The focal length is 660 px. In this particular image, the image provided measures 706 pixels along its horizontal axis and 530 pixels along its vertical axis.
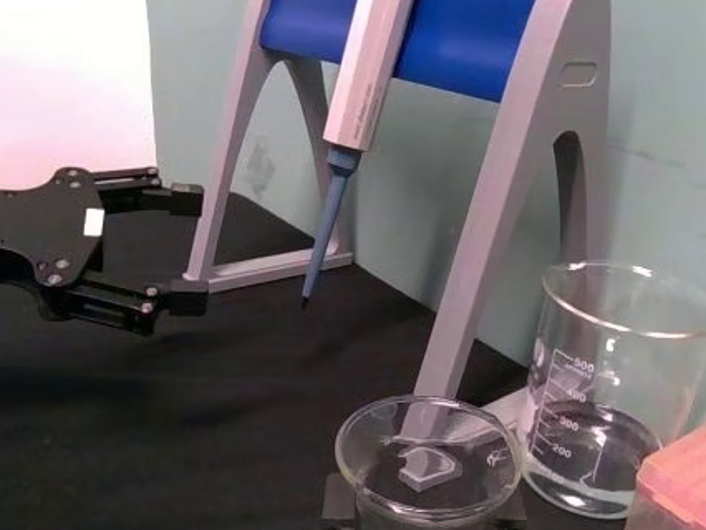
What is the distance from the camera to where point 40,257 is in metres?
0.312

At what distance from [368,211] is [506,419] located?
0.282 m

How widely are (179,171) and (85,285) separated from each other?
2.320 ft

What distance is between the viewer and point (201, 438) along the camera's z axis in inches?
15.07

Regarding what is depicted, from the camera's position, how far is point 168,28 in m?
0.934

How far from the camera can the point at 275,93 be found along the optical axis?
730 millimetres

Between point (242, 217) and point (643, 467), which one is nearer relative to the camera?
point (643, 467)

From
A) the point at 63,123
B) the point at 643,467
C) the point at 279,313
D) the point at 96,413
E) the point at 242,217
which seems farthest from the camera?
the point at 63,123

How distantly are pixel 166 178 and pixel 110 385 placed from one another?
664 mm

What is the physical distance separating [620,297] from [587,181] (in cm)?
7.1

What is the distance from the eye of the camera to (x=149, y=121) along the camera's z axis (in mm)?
1041

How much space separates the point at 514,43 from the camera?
32.7 cm

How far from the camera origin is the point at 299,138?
70.8 centimetres

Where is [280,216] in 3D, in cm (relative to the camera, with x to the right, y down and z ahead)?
(-8.2, -5.6, 76.3)

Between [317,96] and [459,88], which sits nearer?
[459,88]

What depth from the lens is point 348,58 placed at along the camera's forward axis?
0.381m

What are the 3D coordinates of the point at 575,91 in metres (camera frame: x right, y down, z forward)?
(0.111, -0.086, 0.320)

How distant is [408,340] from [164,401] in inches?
7.49

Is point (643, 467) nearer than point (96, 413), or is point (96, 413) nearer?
point (643, 467)

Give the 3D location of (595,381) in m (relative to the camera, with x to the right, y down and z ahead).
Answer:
(0.121, 0.058, 0.316)

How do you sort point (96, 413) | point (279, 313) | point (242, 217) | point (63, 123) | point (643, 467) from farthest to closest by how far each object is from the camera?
1. point (63, 123)
2. point (242, 217)
3. point (279, 313)
4. point (96, 413)
5. point (643, 467)

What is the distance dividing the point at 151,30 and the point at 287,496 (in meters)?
0.827

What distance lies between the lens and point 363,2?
0.373 m
